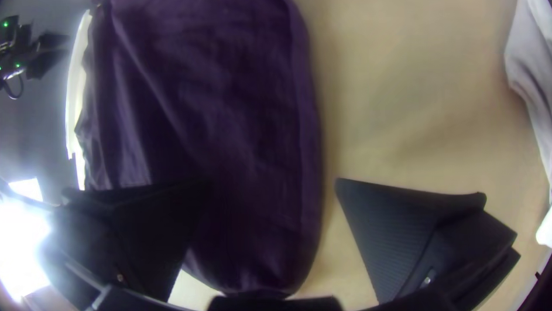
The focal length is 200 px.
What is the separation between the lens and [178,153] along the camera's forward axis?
0.151 metres

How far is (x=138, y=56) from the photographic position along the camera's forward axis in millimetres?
151

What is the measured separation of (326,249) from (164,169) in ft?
0.490

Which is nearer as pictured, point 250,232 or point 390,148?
point 390,148

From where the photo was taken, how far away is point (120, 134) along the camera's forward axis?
0.593 ft

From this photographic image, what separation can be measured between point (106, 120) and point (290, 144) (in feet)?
0.766

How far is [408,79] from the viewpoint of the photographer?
10.4 cm

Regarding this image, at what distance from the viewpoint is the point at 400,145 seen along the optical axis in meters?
0.114

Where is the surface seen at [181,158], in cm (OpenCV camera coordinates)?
(-7.7, 0.4, 15.1)

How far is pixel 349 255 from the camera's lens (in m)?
0.141

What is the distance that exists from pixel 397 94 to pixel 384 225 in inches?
3.43

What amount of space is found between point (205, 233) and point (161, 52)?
16.4 cm

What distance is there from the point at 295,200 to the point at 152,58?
17.7cm

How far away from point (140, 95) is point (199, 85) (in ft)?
0.250

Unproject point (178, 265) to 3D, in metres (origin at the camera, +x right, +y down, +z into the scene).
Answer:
(-0.044, 0.052, 0.074)

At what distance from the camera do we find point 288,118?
135 mm

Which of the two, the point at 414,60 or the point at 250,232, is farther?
the point at 250,232

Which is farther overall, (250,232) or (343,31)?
(250,232)

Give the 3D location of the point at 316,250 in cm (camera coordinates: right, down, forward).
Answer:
(3.2, 7.7, 14.7)

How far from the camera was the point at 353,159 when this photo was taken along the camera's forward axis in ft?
0.421

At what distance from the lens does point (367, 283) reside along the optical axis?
13.9 cm
